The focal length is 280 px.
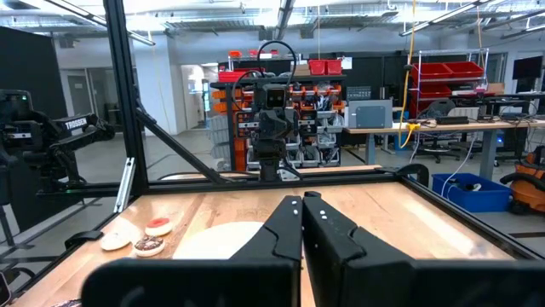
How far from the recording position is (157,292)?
0.034m

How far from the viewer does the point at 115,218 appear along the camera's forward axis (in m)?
0.621

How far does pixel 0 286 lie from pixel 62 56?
559.7cm

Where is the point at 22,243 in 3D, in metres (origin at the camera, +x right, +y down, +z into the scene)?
(-2.010, 0.709, 2.183)

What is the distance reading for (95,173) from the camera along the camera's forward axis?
3218 mm

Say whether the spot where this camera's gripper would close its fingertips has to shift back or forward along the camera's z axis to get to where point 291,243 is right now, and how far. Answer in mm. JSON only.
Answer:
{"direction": "back", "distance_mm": 45}

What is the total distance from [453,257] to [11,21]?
607.6 cm

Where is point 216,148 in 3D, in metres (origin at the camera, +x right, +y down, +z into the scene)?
(-0.574, -0.059, 2.769)

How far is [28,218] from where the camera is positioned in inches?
88.89

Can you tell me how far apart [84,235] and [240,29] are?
4864mm

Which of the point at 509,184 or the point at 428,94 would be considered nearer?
the point at 509,184

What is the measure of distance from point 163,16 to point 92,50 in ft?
4.425

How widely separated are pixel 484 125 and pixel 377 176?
2.120m

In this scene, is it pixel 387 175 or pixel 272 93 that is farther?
pixel 387 175

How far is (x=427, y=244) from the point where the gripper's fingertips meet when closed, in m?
0.453

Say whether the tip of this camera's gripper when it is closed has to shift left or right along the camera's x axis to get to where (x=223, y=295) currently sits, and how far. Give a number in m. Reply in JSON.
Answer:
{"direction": "left", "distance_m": 0.017}

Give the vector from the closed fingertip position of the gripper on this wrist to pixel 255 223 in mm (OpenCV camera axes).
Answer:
(-45, 112, 420)

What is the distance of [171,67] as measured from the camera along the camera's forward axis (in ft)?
16.240

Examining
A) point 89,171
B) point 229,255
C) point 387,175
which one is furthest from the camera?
point 89,171

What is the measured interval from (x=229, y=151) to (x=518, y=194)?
2.482 meters

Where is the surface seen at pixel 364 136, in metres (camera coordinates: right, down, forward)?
(0.823, -0.162, 2.514)

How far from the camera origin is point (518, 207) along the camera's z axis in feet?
7.321

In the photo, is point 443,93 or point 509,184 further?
point 443,93

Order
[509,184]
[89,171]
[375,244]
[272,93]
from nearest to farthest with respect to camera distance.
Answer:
[375,244] < [272,93] < [509,184] < [89,171]

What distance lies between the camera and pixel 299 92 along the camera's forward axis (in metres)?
2.221

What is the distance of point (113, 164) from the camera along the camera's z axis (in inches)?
140.48

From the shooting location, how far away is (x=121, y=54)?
0.676 m
